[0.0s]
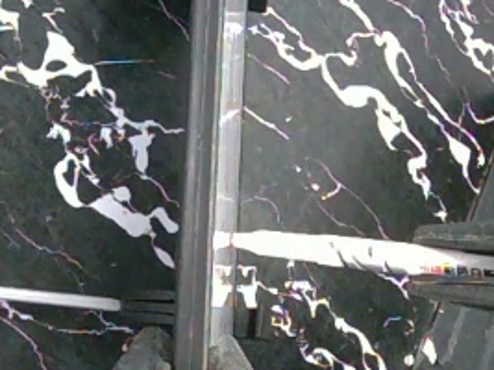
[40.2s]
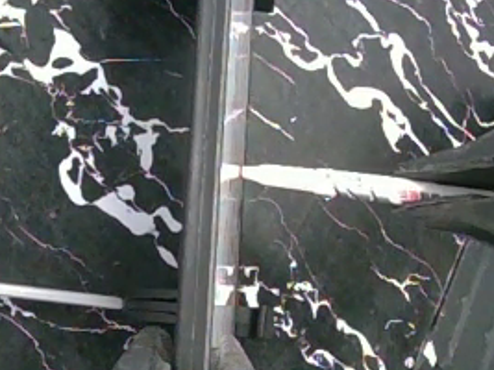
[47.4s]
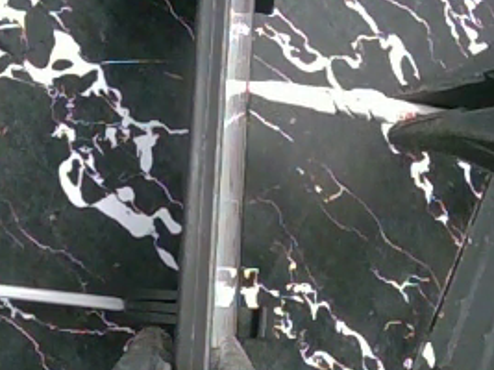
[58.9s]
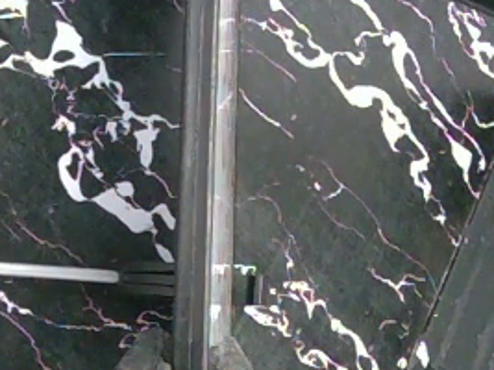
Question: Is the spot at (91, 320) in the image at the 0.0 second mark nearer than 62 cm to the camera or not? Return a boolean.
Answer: true

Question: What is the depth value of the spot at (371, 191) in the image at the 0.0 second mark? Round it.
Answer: approx. 43 cm

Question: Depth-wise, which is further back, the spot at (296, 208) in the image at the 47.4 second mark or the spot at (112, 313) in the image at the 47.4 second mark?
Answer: the spot at (296, 208) in the image at the 47.4 second mark

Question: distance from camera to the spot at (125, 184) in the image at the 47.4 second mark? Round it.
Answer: approx. 34 cm

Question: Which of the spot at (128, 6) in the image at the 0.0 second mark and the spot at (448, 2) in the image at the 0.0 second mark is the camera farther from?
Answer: the spot at (448, 2) in the image at the 0.0 second mark

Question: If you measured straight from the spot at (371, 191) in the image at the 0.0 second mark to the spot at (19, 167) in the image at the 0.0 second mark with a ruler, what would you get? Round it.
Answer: approx. 20 cm

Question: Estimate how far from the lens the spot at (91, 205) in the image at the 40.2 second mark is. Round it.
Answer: approx. 33 cm

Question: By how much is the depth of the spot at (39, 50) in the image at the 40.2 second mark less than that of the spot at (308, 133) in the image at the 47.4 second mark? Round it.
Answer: 8 cm

